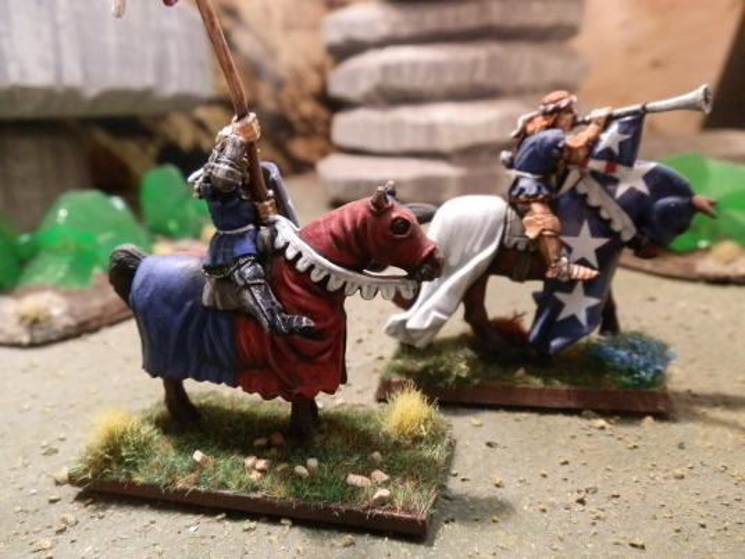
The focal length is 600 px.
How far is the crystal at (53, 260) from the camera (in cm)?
20.0
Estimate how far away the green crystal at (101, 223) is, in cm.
22.2
